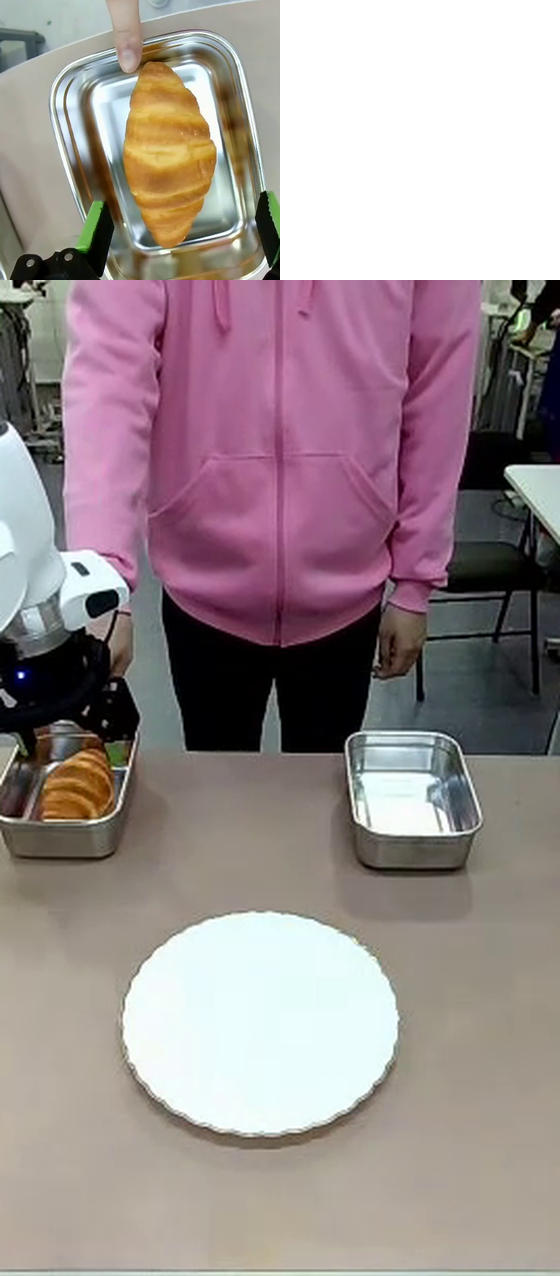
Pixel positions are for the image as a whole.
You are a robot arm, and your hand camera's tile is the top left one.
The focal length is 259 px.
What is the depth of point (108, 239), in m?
0.13
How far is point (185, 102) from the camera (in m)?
0.18
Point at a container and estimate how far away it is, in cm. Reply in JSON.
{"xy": [68, 138], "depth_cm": 17.4}
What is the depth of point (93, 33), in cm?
109.1
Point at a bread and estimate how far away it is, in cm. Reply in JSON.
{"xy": [169, 152], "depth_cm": 17.1}
